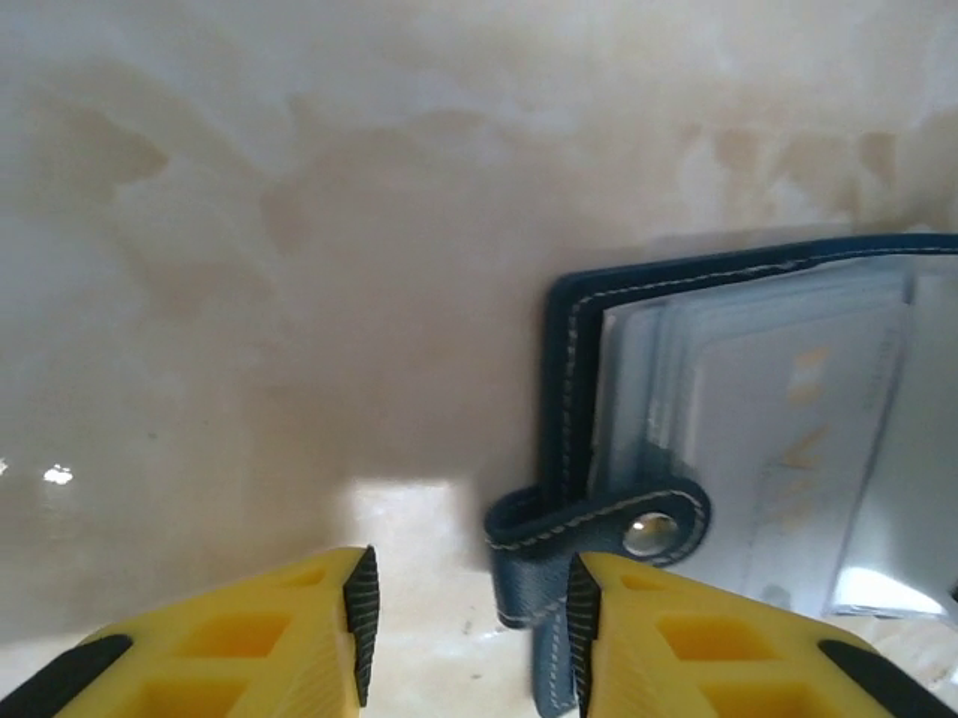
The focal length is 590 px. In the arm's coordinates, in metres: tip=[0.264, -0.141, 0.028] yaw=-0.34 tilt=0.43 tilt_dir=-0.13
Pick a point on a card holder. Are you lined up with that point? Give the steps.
Card holder: at (750, 407)
Where the gripper would land: (438, 524)
Offset right in the picture ≈ 0.057 m
Offset up in the picture ≈ 0.019 m
Picture right, in the arm's axes = (cos(yaw), sin(yaw)) = (cos(-0.34), sin(-0.34)) = (0.943, -0.333)
Picture up, in the arm's axes = (-sin(yaw), cos(yaw)) = (0.333, 0.943)
Move = offset right × picture right + offset up × picture up = 0.057 × (0.943, -0.333) + 0.019 × (0.333, 0.943) = (0.060, -0.001) m
New position = tip + move = (0.264, -0.141) + (0.060, -0.001) = (0.324, -0.142) m
Length of the move = √(0.060² + (-0.001)²) = 0.060 m
Lined up (within 0.02 m)? 0.060 ≥ 0.02, so no
